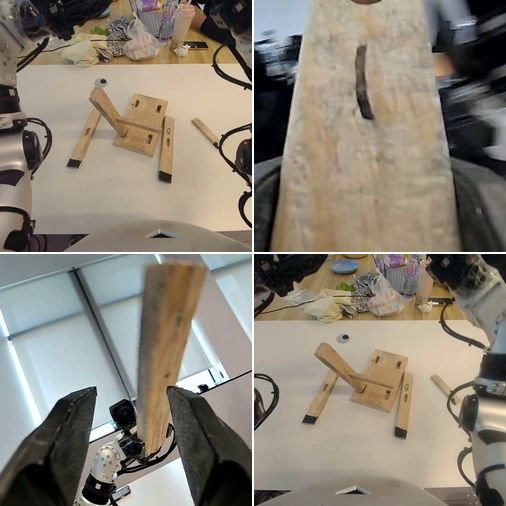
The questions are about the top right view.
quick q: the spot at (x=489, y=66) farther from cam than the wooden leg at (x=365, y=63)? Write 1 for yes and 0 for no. 1
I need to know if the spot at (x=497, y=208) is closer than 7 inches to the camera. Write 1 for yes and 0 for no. 1
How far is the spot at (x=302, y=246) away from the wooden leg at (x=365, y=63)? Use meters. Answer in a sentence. The direct distance between the spot at (x=302, y=246) and the wooden leg at (x=365, y=63) works out to 0.047 meters.
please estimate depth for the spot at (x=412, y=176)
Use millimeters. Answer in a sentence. Looking through the camera, the spot at (x=412, y=176) is about 77 millimeters away.
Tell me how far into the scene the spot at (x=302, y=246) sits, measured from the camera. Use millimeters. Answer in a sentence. Measured from the camera, the spot at (x=302, y=246) is 69 millimeters away.
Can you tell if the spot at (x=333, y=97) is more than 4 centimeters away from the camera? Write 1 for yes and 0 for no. 1
